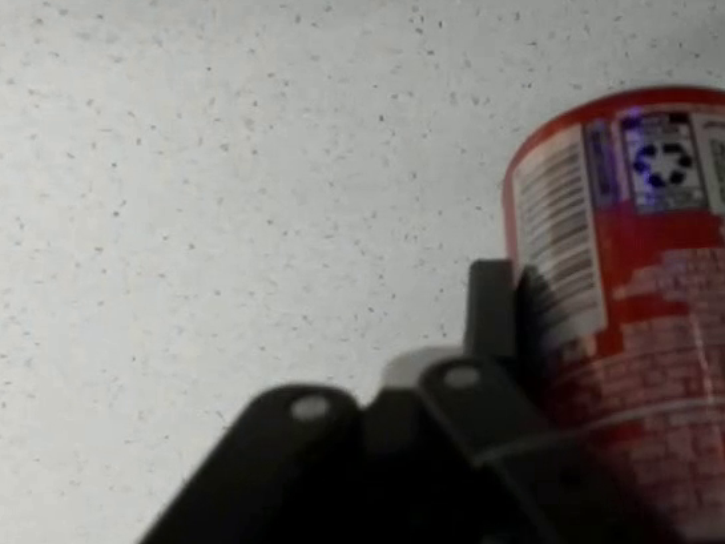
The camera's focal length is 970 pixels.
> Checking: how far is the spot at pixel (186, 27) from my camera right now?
Relative to the camera, the spot at pixel (186, 27) sits at a depth of 0.377 metres.
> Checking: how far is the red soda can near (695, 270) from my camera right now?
Relative to the camera, the red soda can near (695, 270) sits at a depth of 0.137 metres.
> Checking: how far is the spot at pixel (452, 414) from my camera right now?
Relative to the camera, the spot at pixel (452, 414) sits at a depth of 0.116 metres.
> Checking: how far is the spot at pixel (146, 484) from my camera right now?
Relative to the camera, the spot at pixel (146, 484) sits at a depth of 0.510 metres.
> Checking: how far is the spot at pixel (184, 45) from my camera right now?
Relative to the camera, the spot at pixel (184, 45) sits at a depth of 0.382 metres.
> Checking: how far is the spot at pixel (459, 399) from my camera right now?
Relative to the camera, the spot at pixel (459, 399) sits at a depth of 0.118 metres.
